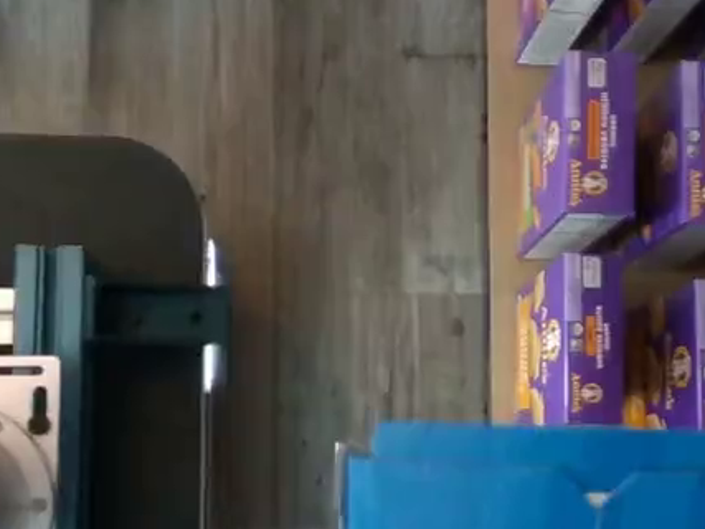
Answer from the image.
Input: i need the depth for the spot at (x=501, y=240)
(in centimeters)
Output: approx. 100.8 cm
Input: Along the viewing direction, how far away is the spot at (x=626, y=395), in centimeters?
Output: approx. 95.1 cm
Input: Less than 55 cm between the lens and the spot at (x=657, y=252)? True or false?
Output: false
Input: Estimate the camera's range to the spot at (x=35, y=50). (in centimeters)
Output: approx. 109.7 cm
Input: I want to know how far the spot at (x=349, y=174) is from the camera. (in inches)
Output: approx. 42.8 in
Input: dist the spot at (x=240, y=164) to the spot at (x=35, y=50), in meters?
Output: approx. 0.253 m
